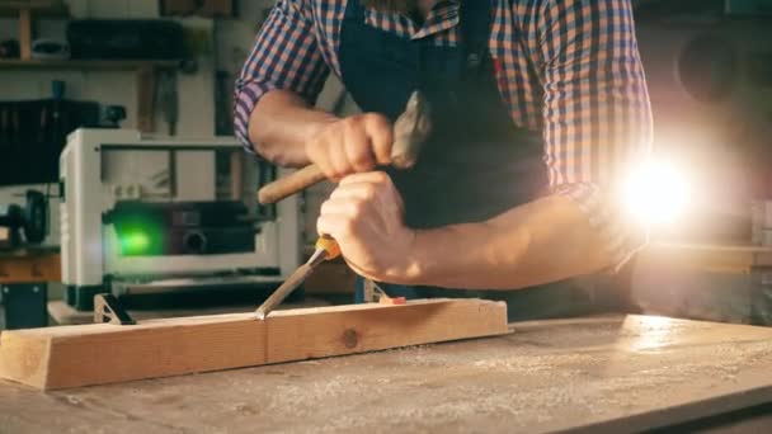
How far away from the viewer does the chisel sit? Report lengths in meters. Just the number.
2.04
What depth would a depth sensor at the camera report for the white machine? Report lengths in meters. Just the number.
3.41
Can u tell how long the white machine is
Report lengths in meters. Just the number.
0.60
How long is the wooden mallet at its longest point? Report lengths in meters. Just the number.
0.25
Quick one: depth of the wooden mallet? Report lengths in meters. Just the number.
1.88
